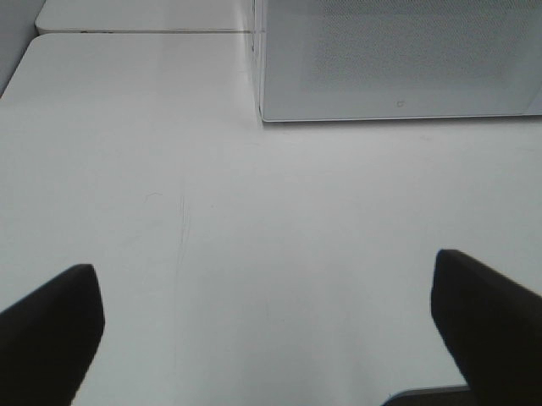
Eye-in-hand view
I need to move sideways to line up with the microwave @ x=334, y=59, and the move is 8 centimeters to the right.
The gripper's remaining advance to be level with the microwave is 38 centimeters.
